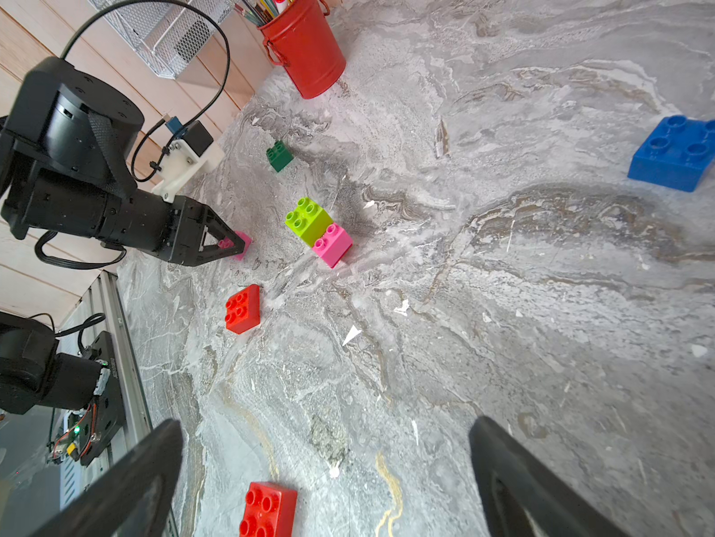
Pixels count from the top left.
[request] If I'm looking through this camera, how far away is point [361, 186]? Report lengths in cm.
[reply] 34.6 cm
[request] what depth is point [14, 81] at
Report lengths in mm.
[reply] 430 mm
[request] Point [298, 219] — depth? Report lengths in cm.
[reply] 27.0 cm
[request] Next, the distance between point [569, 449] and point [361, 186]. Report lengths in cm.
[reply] 27.1 cm
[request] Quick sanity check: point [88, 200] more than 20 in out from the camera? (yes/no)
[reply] No
